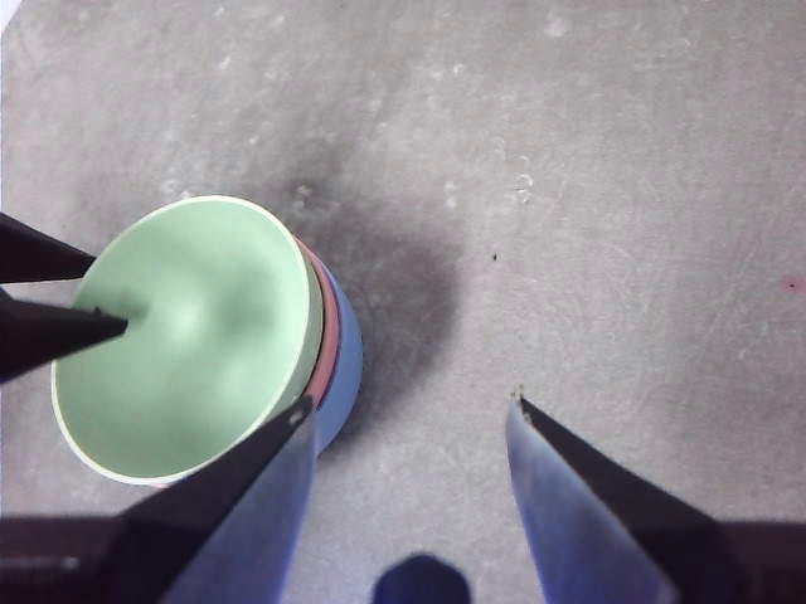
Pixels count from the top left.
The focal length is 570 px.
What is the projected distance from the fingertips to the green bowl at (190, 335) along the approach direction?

21.1 cm

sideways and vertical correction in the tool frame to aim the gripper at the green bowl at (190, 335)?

left 13.9 cm, then down 7.8 cm

